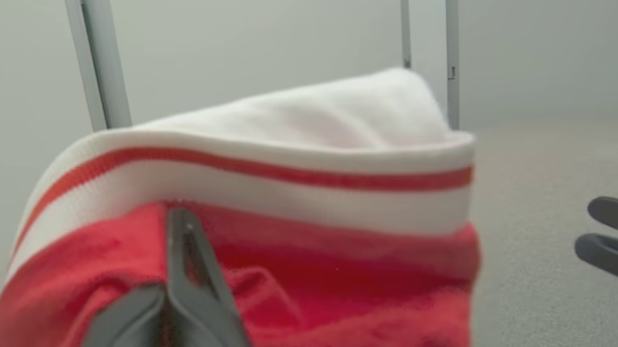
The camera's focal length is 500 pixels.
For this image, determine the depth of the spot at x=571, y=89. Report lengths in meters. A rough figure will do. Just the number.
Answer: 1.28
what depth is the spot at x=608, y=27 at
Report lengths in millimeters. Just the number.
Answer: 1198
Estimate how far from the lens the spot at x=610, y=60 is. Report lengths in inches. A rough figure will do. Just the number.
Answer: 48
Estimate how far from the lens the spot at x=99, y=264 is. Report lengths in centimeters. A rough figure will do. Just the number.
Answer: 8
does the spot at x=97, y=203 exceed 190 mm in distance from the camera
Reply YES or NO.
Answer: NO
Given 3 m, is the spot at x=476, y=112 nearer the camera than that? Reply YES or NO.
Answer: YES
